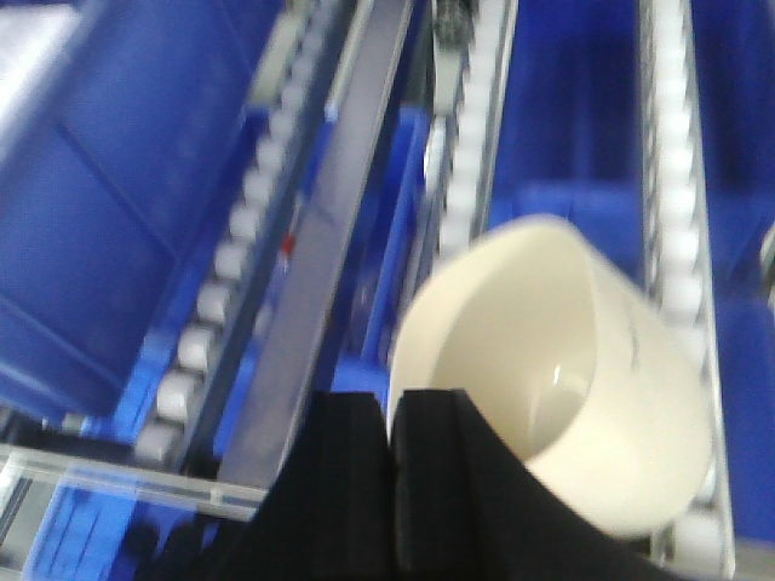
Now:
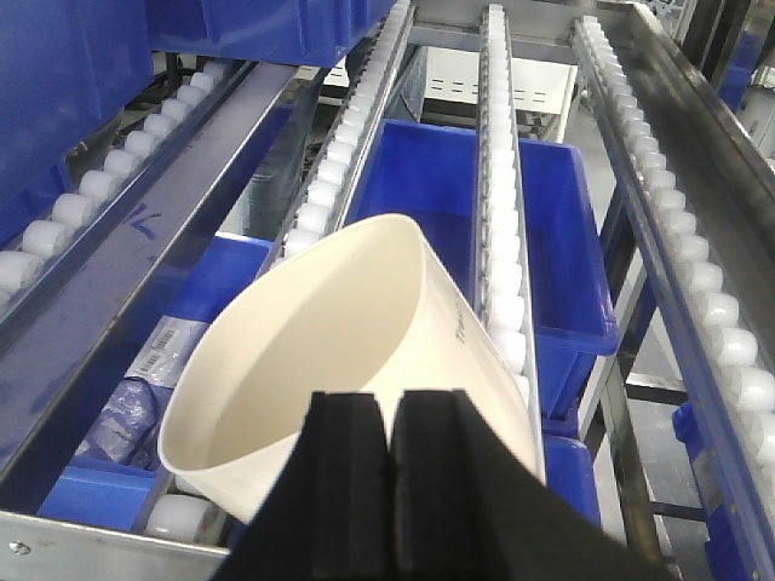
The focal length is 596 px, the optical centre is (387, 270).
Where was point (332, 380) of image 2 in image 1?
[517, 351]
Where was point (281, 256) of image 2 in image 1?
[447, 210]
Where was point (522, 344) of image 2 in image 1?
[704, 280]
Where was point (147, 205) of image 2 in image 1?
[322, 189]
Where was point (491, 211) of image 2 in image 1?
[662, 109]
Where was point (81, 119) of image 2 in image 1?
[240, 89]
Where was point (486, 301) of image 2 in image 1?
[662, 233]
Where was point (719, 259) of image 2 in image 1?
out of view
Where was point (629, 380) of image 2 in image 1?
out of view
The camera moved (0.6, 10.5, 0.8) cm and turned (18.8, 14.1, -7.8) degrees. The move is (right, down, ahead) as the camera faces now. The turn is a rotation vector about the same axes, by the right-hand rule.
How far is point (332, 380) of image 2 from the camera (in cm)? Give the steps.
Same point in image 1: (517, 351)
Lens distortion: small
With the camera's turn undone = (517, 351) rotated by (-18.8, -14.1, 7.8) degrees = (346, 573)
Disparity in y = 573 − 380 = 193 px
Pixels from centre = 573 − 270 = 303 px
Depth = (focal length × move down − pixels from centre × move ahead) / disparity = (596 × 10.5 − 303 × 0.8) / 193 = (6258 − 242.4) / 193 = 6015.6 / 193 = 31.2 cm
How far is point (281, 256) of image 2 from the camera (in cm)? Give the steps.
Same point in image 1: (447, 210)
Lens distortion: small
With the camera's turn undone = (447, 210) rotated by (-18.8, -14.1, 7.8) degrees = (292, 407)
Disparity in y = 407 − 256 = 151 px
Pixels from centre = 407 − 270 = 137 px
Depth = (focal length × move down − pixels from centre × move ahead) / disparity = (596 × 10.5 − 137 × 0.8) / 151 = (6258 − 109.6) / 151 = 6148.4 / 151 = 40.7 cm
